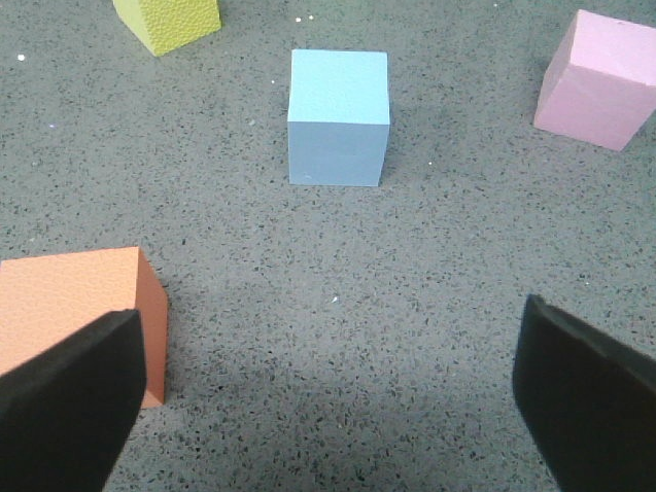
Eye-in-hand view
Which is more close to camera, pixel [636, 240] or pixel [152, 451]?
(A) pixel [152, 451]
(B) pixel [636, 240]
A
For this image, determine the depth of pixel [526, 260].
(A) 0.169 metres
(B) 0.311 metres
B
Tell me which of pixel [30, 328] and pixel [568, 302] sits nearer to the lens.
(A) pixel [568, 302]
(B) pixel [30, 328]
B
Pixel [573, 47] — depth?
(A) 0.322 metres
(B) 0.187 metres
A
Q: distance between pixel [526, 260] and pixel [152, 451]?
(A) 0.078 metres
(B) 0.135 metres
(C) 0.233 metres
C
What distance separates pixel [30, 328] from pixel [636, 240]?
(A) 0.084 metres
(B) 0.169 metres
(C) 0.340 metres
C
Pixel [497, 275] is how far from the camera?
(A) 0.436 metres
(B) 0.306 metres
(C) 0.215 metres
B
